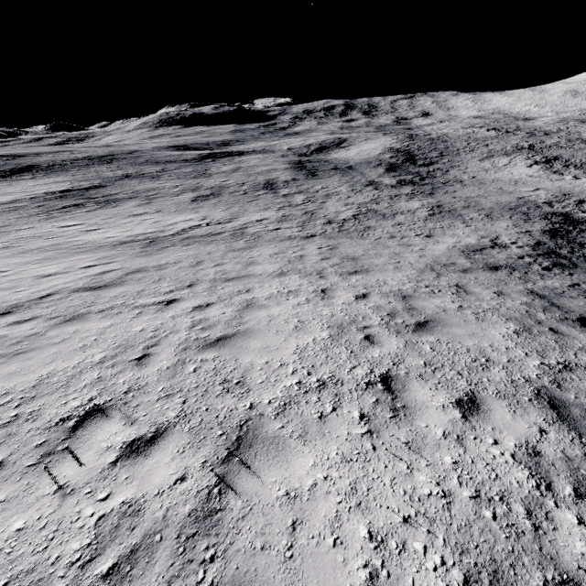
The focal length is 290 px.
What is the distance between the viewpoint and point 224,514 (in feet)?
8.62

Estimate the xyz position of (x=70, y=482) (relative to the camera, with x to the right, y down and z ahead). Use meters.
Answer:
(-2.27, 1.93, 2.99)

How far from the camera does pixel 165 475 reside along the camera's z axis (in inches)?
119

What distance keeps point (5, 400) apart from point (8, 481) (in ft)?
5.67

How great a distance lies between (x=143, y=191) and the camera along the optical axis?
32750mm

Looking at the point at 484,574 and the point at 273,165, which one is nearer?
the point at 484,574

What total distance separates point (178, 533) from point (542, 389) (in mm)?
4942

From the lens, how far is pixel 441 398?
13.1 feet

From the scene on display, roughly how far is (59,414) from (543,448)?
592cm

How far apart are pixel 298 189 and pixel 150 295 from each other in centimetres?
2588

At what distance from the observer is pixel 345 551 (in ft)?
7.57

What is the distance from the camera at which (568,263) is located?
1255 cm

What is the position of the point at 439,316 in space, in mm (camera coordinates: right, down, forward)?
(3324, 531, 6668)

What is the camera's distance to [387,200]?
2595 centimetres

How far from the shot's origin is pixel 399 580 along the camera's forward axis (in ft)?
6.98

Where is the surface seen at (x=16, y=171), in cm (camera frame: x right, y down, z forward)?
(-4257, -1865, 4503)

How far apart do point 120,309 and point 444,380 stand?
726 centimetres

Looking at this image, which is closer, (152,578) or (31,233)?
(152,578)

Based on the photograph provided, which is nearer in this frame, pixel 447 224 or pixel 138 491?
pixel 138 491

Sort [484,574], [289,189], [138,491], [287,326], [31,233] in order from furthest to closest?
[289,189] → [31,233] → [287,326] → [138,491] → [484,574]

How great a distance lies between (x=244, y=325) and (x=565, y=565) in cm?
526

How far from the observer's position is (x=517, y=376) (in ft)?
14.8

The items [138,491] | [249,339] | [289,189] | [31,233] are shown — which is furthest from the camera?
[289,189]
